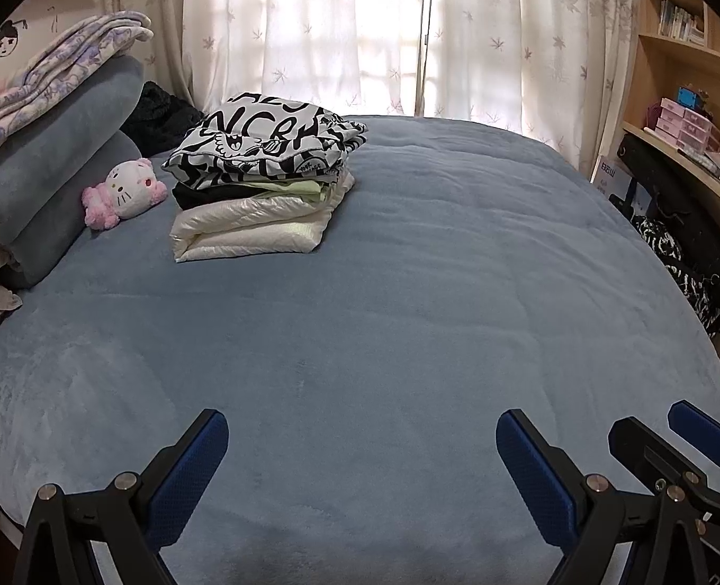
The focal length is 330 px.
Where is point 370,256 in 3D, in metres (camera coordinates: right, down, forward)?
(0.018, -0.058, 0.531)

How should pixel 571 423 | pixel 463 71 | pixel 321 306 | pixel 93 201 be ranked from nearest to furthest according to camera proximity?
pixel 571 423 < pixel 321 306 < pixel 93 201 < pixel 463 71

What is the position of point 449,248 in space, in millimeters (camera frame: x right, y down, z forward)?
(156, -79, 559)

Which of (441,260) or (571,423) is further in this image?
(441,260)

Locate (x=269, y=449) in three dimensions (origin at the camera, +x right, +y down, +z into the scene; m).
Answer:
(-0.092, 0.157, 0.294)

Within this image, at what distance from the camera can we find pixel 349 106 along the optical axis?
1260 mm

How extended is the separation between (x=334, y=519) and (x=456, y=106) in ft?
4.876

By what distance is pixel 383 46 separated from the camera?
1.088 meters

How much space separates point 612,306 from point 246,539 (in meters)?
0.664

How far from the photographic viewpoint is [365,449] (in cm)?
30.5

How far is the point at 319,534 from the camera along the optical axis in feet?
0.775

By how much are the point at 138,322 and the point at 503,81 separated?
150.6cm

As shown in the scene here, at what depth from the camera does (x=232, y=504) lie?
0.249m

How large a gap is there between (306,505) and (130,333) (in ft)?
1.211

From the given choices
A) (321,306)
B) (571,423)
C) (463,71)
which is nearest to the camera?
(571,423)

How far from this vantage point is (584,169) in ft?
3.733

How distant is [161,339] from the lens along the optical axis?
408 millimetres

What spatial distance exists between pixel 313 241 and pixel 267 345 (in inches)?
8.03

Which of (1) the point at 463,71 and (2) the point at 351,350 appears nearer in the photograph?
(2) the point at 351,350

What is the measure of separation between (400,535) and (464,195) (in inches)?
27.08

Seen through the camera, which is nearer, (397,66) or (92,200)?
(92,200)

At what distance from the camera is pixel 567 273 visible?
540 millimetres

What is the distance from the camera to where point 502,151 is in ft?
3.202
